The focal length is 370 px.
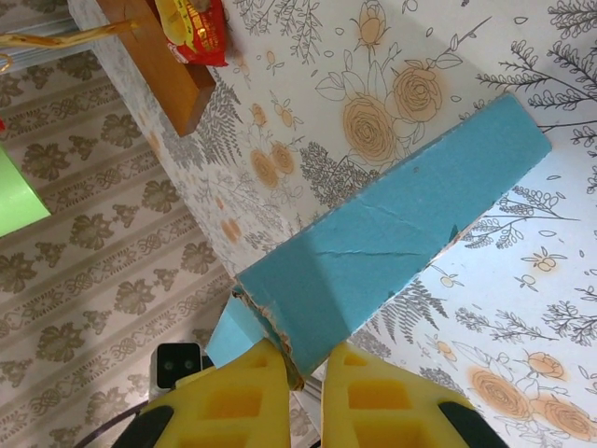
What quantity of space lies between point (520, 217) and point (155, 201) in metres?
0.658

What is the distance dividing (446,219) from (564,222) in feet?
0.247

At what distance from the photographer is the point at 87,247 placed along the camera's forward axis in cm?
64.1

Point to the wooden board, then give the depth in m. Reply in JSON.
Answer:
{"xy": [159, 65], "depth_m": 0.352}

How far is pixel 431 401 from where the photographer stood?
6.3cm

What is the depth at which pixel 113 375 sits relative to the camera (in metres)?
0.641

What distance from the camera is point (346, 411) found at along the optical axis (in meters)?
0.062

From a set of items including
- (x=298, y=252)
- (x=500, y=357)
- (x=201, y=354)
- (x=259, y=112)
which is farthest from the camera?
(x=201, y=354)

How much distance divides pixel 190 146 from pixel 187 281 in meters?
0.335

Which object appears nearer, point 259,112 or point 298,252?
point 298,252

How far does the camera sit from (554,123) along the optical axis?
133mm

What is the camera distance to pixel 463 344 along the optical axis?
0.802 ft

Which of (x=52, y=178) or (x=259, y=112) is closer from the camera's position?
(x=259, y=112)

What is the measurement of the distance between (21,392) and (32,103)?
48.2 cm

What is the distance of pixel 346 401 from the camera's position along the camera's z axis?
65 millimetres

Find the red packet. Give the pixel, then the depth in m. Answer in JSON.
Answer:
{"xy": [191, 28], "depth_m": 0.260}

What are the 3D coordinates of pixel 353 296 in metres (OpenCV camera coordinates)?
(0.014, 0.019, 0.096)

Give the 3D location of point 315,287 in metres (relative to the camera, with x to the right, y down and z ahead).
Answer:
(0.004, 0.016, 0.093)

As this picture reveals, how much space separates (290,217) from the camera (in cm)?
34.6
